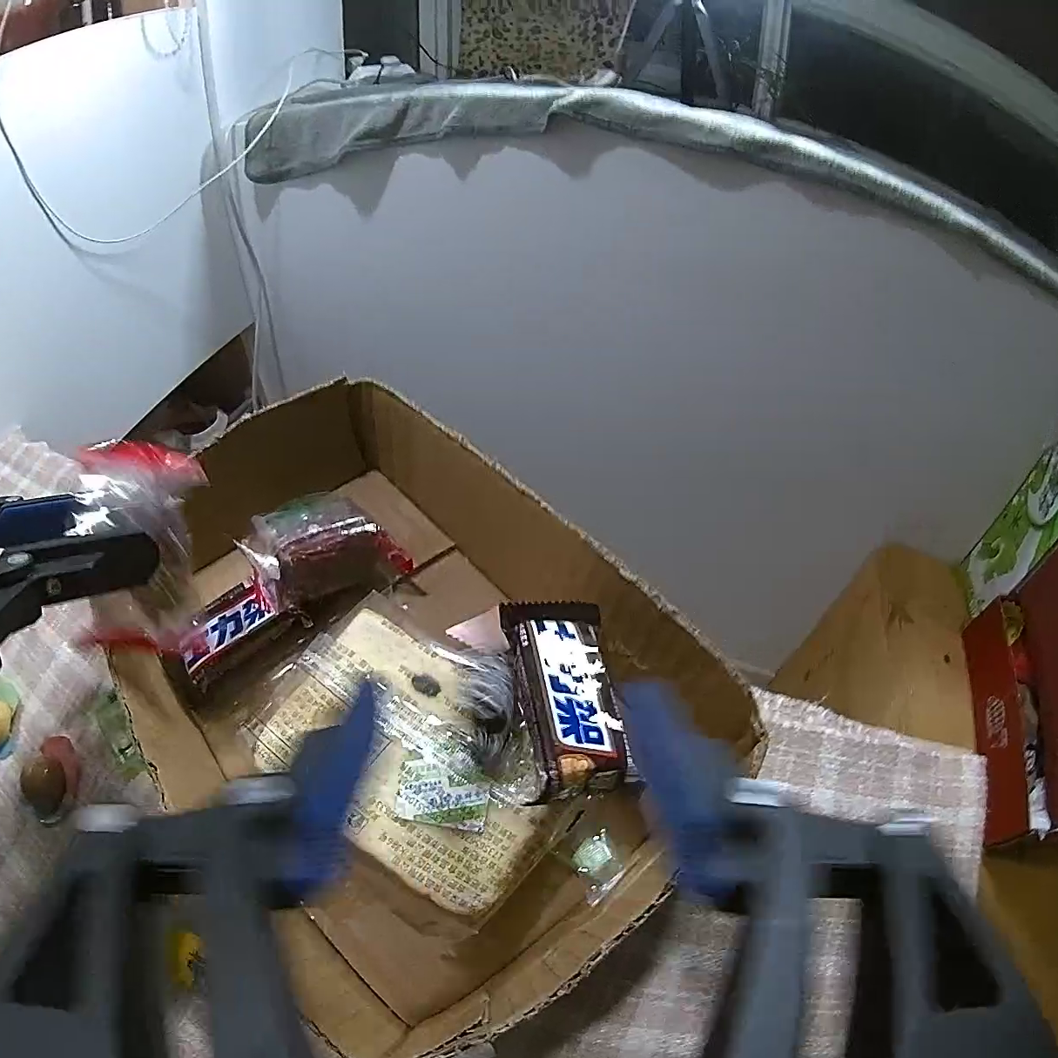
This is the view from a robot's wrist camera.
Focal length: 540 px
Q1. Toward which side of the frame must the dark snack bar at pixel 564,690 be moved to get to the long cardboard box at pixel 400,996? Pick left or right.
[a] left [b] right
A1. a

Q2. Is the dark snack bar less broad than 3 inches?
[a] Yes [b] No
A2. a

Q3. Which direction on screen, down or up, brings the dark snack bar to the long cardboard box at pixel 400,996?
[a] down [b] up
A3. a

